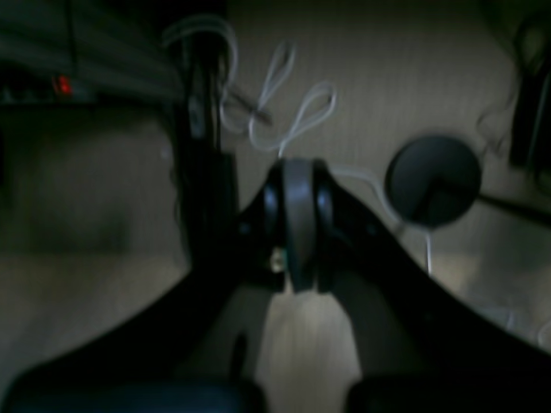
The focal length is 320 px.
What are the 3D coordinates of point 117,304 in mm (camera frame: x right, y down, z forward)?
(-360, 227, 767)

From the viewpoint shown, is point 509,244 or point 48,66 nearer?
point 48,66

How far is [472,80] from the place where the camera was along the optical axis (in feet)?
1.980

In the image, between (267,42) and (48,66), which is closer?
(48,66)

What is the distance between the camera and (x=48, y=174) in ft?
2.294

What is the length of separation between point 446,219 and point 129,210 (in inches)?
27.02

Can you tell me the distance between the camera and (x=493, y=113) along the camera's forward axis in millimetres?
617

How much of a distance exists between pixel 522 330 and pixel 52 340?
1.141 meters

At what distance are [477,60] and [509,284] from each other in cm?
51.9

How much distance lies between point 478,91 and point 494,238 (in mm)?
331

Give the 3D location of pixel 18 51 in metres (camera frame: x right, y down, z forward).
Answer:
(-0.169, -0.103, 0.226)

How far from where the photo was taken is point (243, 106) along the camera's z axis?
2.093 ft

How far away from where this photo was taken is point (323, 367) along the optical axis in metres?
0.785

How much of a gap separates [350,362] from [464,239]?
41.2 cm

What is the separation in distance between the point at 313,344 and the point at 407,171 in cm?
47.2

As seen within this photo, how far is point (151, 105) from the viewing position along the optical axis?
654 millimetres

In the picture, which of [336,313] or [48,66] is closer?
[48,66]

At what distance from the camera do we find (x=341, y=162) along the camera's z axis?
0.656 m

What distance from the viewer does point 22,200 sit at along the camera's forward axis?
71.5 centimetres

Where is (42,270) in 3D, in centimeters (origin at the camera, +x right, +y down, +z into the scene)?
(-51.3, 14.2, 75.3)

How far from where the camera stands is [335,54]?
0.606 meters
